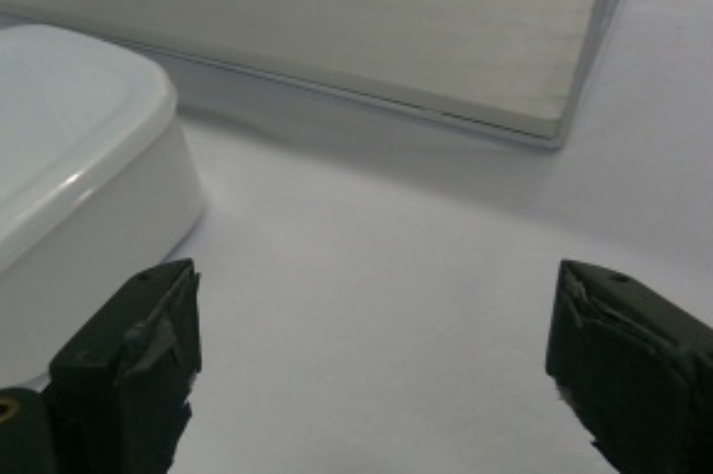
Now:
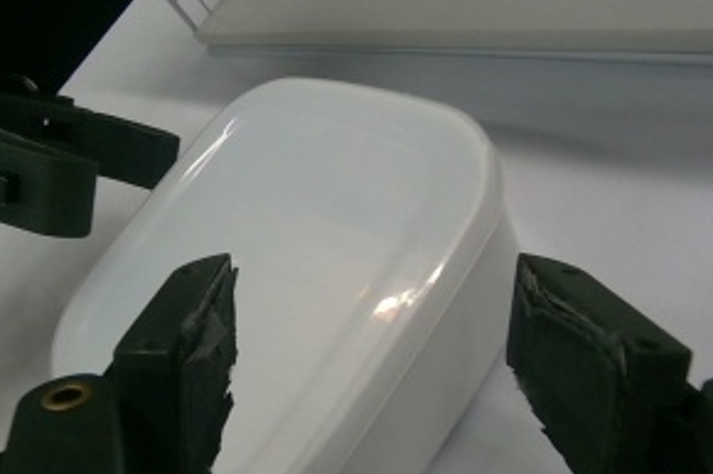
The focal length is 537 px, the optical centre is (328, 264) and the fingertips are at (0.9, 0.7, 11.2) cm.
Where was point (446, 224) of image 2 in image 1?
[120, 126]
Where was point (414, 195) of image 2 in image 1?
[106, 108]
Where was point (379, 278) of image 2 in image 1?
[64, 155]
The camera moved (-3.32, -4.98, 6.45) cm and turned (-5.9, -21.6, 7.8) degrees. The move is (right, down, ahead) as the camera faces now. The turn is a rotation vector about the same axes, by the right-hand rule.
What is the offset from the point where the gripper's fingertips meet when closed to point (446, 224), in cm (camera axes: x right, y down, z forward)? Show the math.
In image 1: (120, 126)
Lens distortion: small
Corrected for the turn = (120, 126) rotated by (5.9, 21.6, -7.8) degrees = (310, 93)
Shift in x = 310 - 446 = -136 px
Pixels from centre = 310 - 328 = -18 px
Depth = (focal length · move right - pixels from centre · move ahead) / shift = (537 · (-3.32) - (-18) · 6.45) / (-136) = (-1782.84 - (-116.1)) / (-136) = -1666.74 / (-136) = 12.3 cm
Right of the camera = (x - centre x) · depth / focal length = (446 - 328) · 12.3 / 537 = 2.7 cm
Down from the camera = (y - centre y) · depth / focal length = (224 - 264) · 12.3 / 537 = -0.9 cm
Offset = (right, down, depth) - fingertips = (2.7, -0.9, 12.3) - (0.9, 0.7, 11.2) = (1.8, -1.6, 1.1) cm
Between the fingers? maybe
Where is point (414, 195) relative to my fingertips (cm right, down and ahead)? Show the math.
In image 1: (106, 108)
Lens distortion: small
Corrected for the turn = (106, 108) rotated by (5.9, 21.6, -7.8) degrees = (295, 79)
Shift in x = 295 - 414 = -119 px
Pixels from centre = 295 - 328 = -33 px
Depth = (focal length · move right - pixels from centre · move ahead) / shift = (537 · (-3.32) - (-33) · 6.45) / (-119) = (-1782.84 - (-212.85)) / (-119) = -1569.99 / (-119) = 13.2 cm
Right of the camera = (x - centre x) · depth / focal length = (414 - 328) · 13.2 / 537 = 2.1 cm
Down from the camera = (y - centre y) · depth / focal length = (195 - 264) · 13.2 / 537 = -1.7 cm
Offset = (right, down, depth) - fingertips = (2.1, -1.7, 13.2) - (0.9, 0.7, 11.2) = (1.2, -2.4, 2.0) cm
Between the fingers? no
